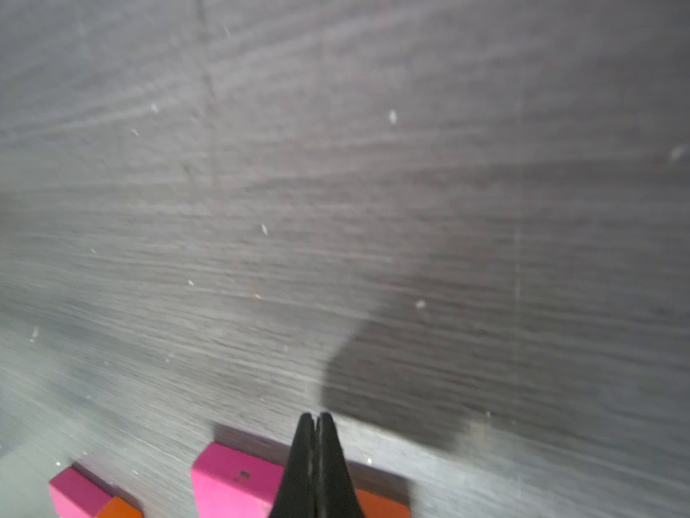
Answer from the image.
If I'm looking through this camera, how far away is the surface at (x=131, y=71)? In camera coordinates, the surface at (x=131, y=71) has a depth of 10.0 cm.
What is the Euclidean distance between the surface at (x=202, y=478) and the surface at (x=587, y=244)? Between the surface at (x=202, y=478) and the surface at (x=587, y=244), the distance is 15.0 cm.
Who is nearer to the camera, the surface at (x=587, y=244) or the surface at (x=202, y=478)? Of the surface at (x=587, y=244) and the surface at (x=202, y=478), the shallower in depth is the surface at (x=587, y=244).
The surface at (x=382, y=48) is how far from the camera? The depth of the surface at (x=382, y=48) is 7.2 cm.
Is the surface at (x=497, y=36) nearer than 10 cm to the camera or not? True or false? True
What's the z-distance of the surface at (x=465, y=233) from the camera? The distance from the camera to the surface at (x=465, y=233) is 7.5 cm.
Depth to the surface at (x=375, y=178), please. From the lens, the surface at (x=375, y=178) is about 7.9 cm away.
